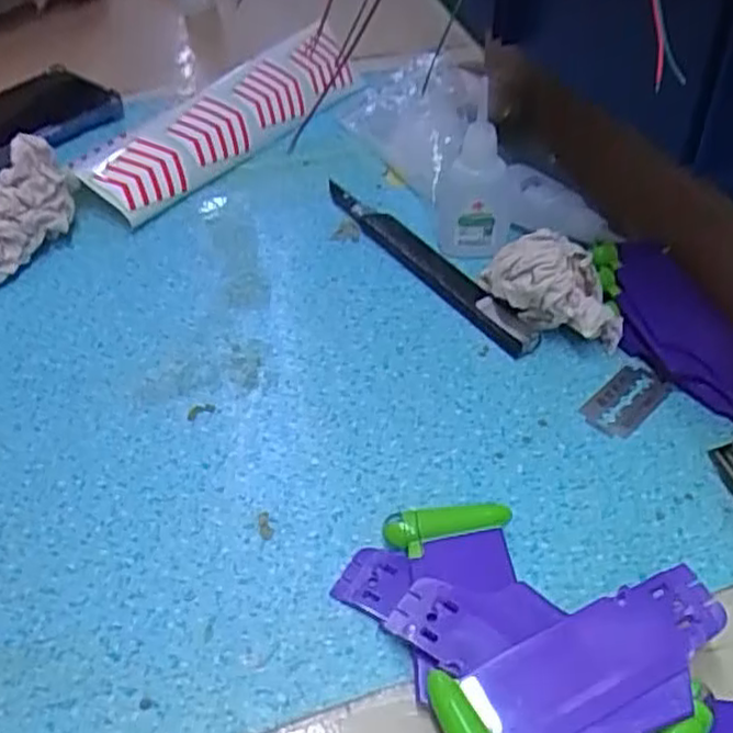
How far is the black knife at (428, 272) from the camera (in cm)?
38.2
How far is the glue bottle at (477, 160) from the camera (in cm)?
37.6
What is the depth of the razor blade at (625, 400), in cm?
32.1
